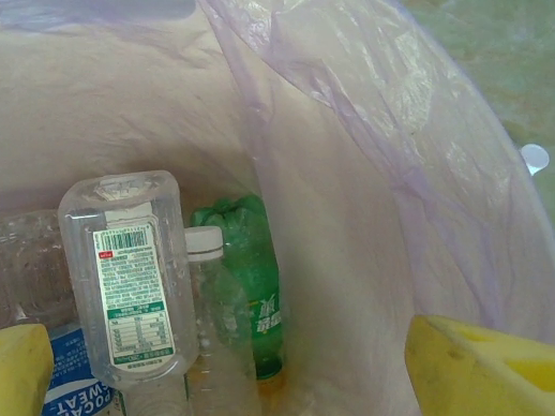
Prompt: Does the green bottle at column 250, row 283 sit sideways between the pink liner at column 357, row 58 and the image's right edge?
A. yes B. no
Response: B

Prompt: After rotating the photo 90 degrees counterclockwise, is the green bottle at column 250, row 283 higher or lower than the pink liner at column 357, row 58?
A. higher B. lower
Response: B

